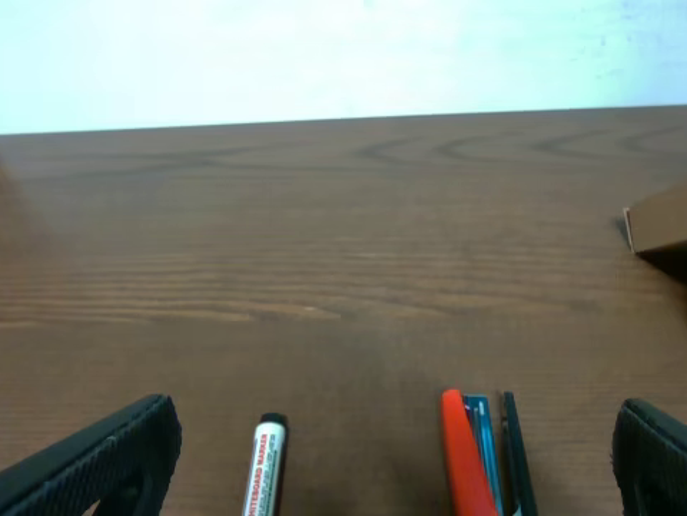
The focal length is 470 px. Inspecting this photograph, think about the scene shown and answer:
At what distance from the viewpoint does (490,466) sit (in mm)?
222

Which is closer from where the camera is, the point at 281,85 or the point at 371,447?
the point at 371,447

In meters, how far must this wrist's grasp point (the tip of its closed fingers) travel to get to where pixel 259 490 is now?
0.16

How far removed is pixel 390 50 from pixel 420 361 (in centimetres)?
39.0

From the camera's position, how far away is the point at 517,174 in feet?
1.48

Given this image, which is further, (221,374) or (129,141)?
(129,141)

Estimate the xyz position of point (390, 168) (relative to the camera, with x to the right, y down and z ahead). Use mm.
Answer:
(50, -94, 487)

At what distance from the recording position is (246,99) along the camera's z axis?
1.944ft

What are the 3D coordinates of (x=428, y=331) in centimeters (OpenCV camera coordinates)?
(5.8, 5.0, 31.0)

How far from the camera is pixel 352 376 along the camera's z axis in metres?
0.29

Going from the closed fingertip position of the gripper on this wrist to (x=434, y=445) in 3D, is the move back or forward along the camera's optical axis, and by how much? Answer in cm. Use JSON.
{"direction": "forward", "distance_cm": 15.2}

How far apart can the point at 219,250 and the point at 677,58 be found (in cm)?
55.2

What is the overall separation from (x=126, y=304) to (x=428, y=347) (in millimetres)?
230

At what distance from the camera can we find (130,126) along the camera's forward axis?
63.5 cm

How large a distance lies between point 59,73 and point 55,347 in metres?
0.41

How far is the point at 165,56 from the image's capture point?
569 mm

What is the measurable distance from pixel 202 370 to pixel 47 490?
248 millimetres

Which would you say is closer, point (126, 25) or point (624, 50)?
point (624, 50)

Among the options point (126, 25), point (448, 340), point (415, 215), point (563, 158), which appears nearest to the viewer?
point (448, 340)

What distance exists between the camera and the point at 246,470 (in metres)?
0.25

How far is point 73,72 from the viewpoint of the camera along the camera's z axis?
59.5 centimetres

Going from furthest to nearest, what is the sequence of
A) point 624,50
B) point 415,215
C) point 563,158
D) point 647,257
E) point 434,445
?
point 624,50 > point 563,158 > point 415,215 > point 647,257 > point 434,445

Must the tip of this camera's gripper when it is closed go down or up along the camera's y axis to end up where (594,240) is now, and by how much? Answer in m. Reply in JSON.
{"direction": "up", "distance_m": 0.049}

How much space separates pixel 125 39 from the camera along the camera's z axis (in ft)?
1.85

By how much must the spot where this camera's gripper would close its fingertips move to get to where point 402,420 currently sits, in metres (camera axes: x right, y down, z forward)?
(0.025, 0.058, 0.166)

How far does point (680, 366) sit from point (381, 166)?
1.068 feet

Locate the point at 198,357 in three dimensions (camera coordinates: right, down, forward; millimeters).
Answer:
(-95, 66, 318)
